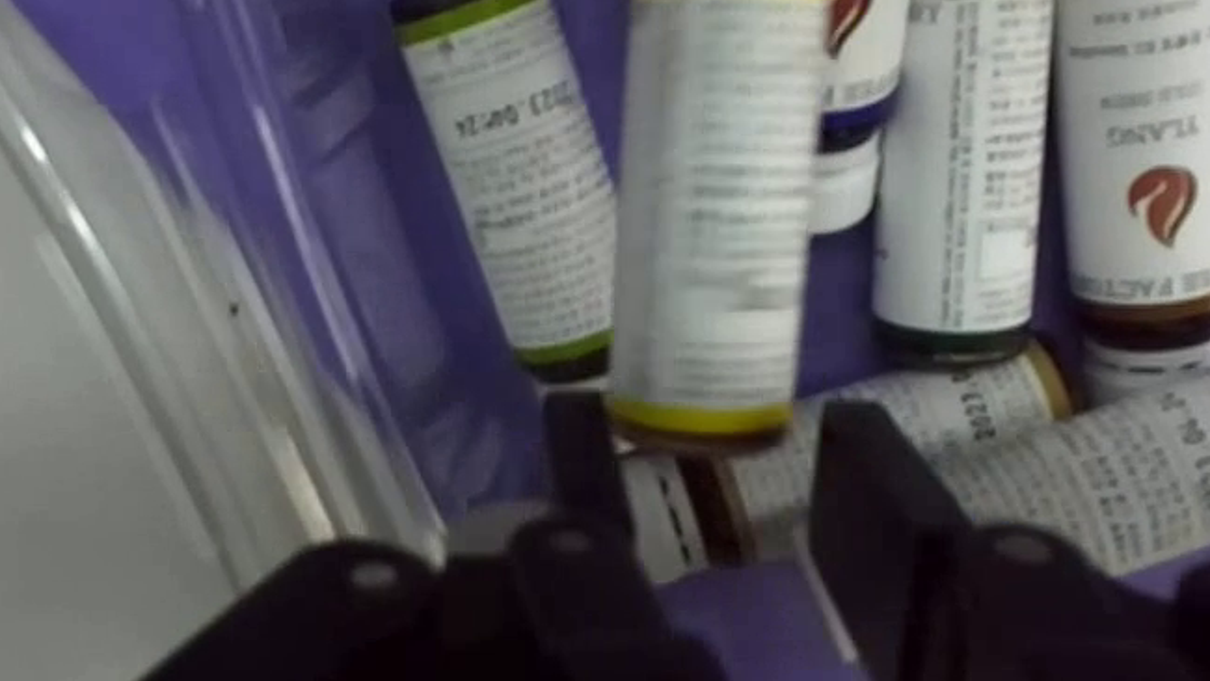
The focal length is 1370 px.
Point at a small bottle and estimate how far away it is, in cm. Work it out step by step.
Location: (965, 129)
Edge pixels: (902, 92), (1047, 102)
Apparent span = √((1047 - 902)² + (102 - 92)²) = 145 px
Real span ≈ 2.1 cm
Depth = focal length × real span / apparent span = 1370 × 2.1 / 145 = 19.8 cm
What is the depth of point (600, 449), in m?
0.150
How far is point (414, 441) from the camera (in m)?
0.231
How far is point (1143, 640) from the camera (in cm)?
10.6
